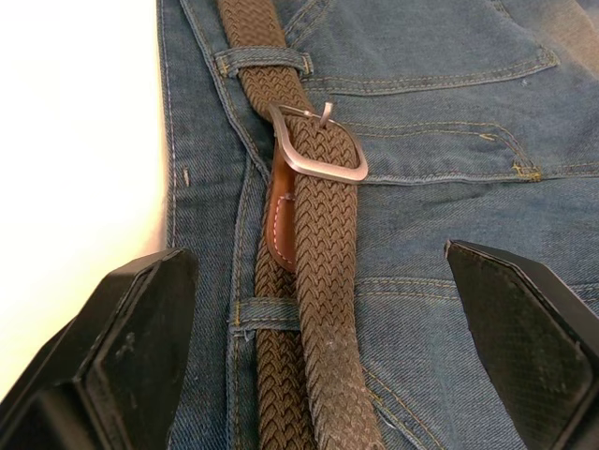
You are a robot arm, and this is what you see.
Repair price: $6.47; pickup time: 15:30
Prompt: How far away from the viewer does the buckle at [318, 151] sit (cm)?
Response: 12.5 centimetres

Prompt: How far does pixel [539, 326] lie from the point of view of this shot (cm)?
Response: 6.4 centimetres

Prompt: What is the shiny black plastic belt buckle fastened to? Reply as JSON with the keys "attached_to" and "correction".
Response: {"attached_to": "a brown braided belt", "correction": "The buckle is metal and silvery or coppery in colour, not black plastic."}

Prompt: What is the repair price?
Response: $6.47

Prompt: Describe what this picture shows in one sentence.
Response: A brown braided belt with a metal buckle runs through the loops of a blue denim garment, with two dark gripper fingers at the lower edges of the view.

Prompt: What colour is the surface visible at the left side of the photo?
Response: White or cream, and brightly lit

